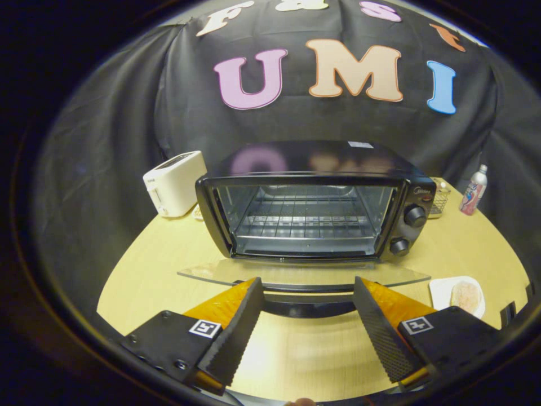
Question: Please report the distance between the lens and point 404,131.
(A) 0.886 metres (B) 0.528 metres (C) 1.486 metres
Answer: B

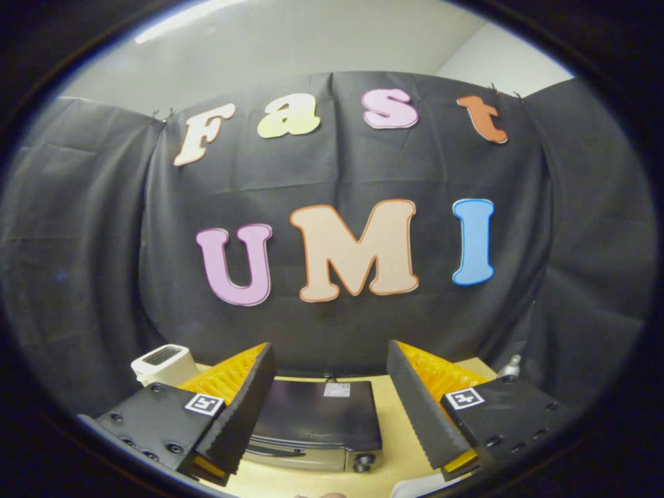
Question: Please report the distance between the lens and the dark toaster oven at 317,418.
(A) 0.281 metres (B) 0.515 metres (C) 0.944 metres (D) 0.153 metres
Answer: A

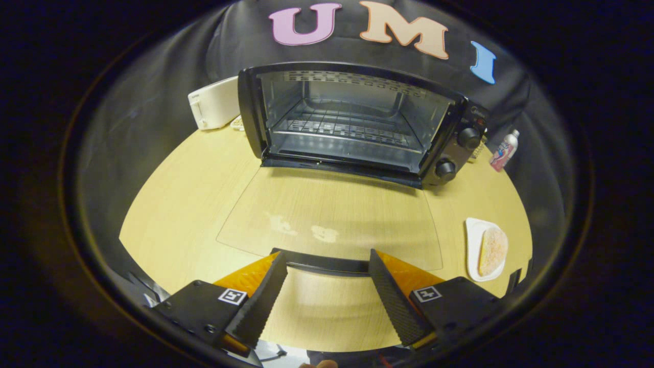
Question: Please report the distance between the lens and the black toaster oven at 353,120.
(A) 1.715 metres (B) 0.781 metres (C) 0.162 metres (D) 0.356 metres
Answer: D

